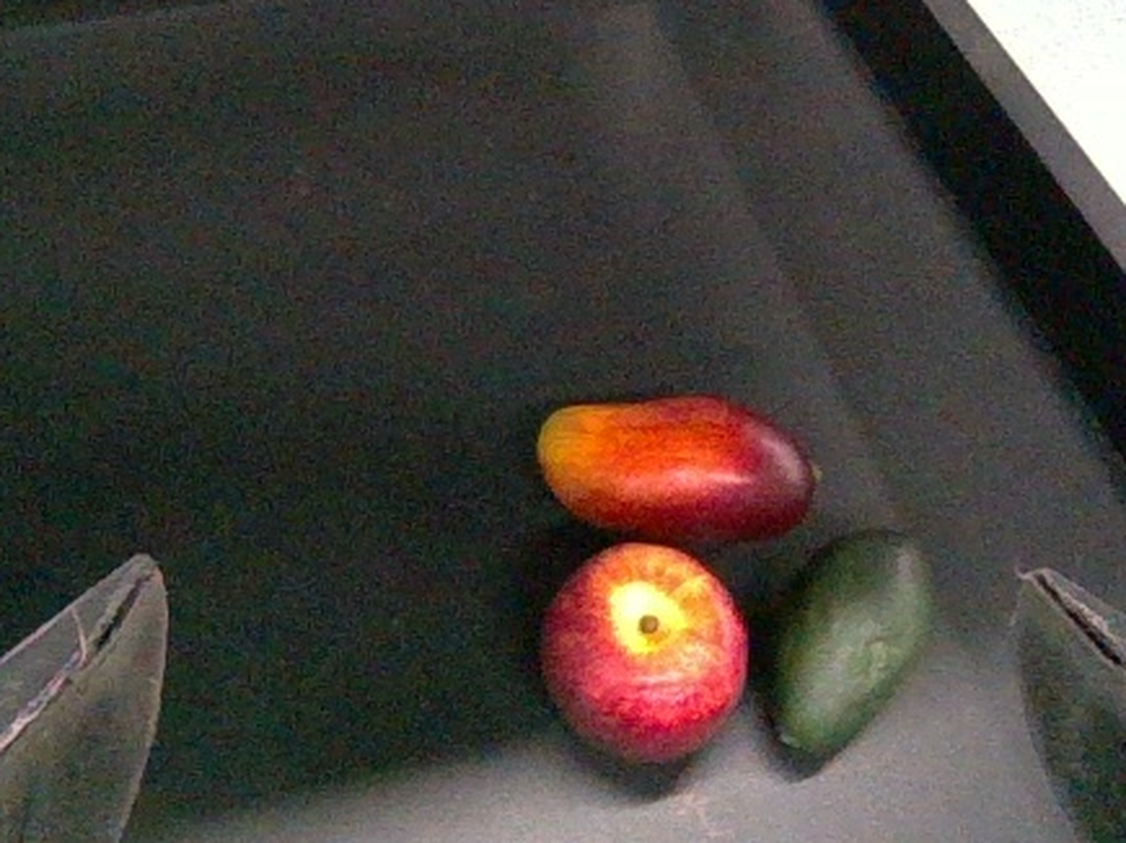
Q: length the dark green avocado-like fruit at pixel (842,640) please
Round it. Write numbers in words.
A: Ten centimetres
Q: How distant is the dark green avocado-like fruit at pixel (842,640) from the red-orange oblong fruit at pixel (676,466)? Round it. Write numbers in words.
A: Ten centimetres
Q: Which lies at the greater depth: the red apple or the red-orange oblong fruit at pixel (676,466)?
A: The red-orange oblong fruit
